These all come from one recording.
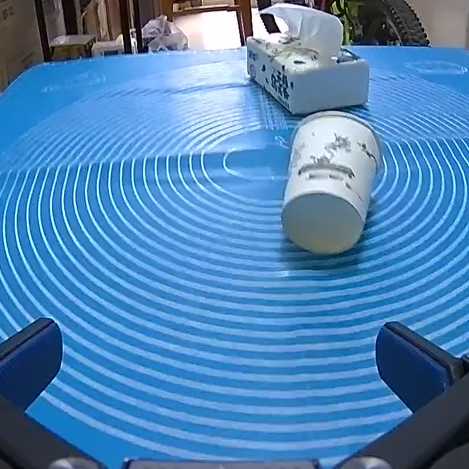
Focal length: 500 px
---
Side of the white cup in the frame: right.
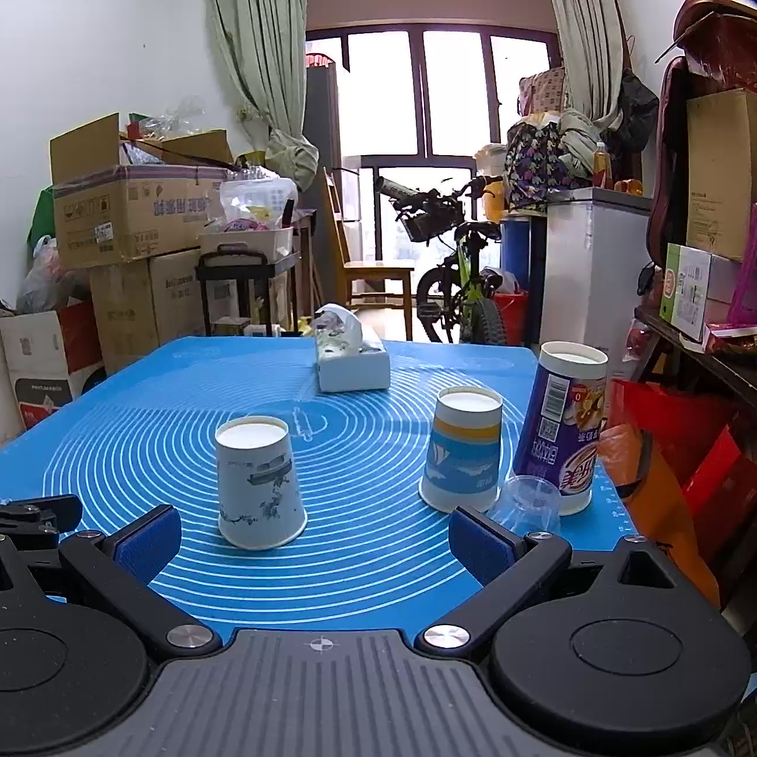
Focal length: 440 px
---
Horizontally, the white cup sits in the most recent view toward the left.
